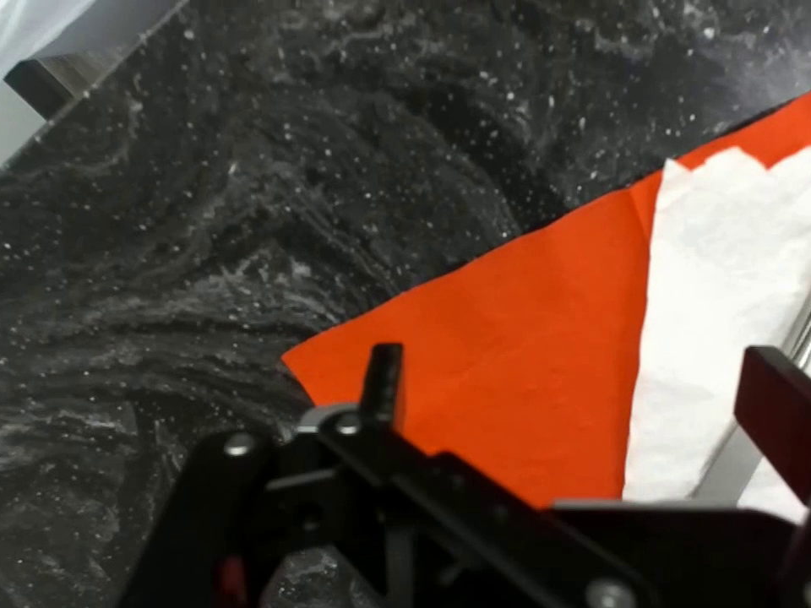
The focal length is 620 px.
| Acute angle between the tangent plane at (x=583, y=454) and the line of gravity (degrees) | 89 |
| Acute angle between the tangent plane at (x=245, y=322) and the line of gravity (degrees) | 90 |
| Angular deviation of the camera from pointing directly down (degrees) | 22 |
